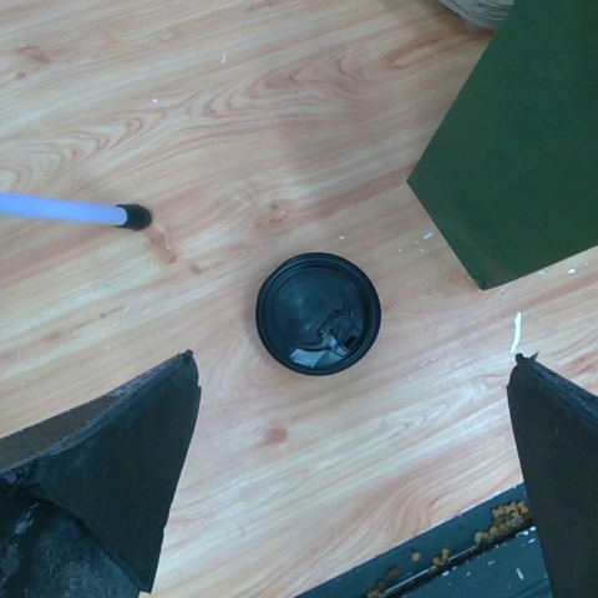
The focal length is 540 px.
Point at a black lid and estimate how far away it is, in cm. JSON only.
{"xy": [317, 298], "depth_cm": 40.8}
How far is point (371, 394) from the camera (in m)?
0.421
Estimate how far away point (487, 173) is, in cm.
31.0
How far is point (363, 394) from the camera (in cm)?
42.0
